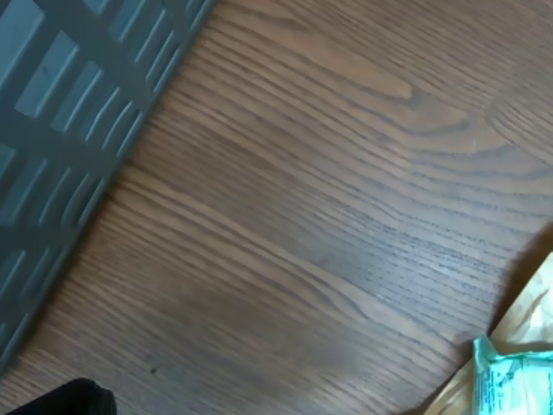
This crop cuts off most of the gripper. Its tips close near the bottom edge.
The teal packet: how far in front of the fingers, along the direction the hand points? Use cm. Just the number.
12.0

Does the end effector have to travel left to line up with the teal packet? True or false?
false

